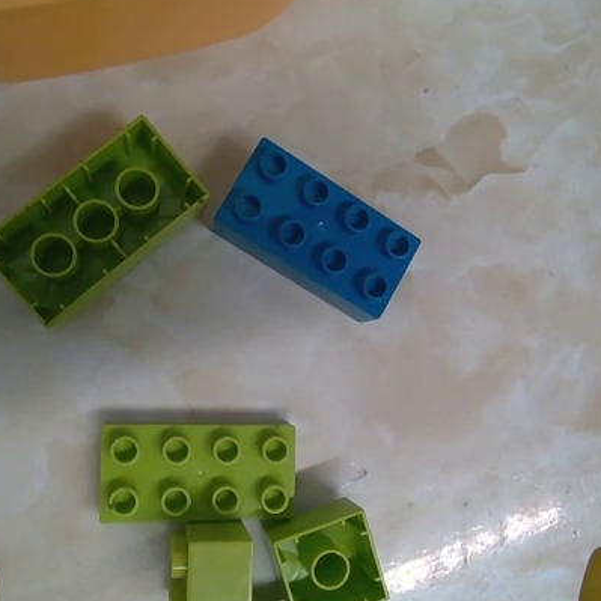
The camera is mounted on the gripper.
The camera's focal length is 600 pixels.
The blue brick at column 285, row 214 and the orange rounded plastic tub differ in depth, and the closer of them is the orange rounded plastic tub.
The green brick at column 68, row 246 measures three centimetres across.
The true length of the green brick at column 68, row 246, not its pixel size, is six centimetres.
